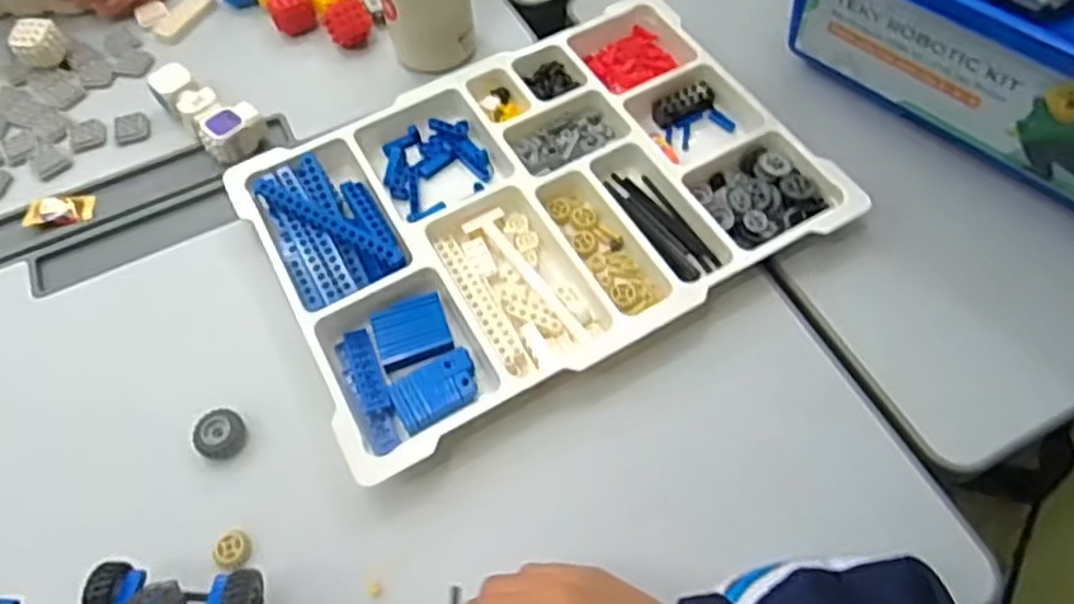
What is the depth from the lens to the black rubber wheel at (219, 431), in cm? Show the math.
Opposite edges: (191, 434), (248, 434)
Actual span across the line of sight ≈ 3.6 cm
Span in the image = 248 − 191 = 57 px
Focal length ≈ 790 px
Distance from the camera = focal length × actual span ÷ span in the image = 790 × 3.6 ÷ 57 = 49.9 cm
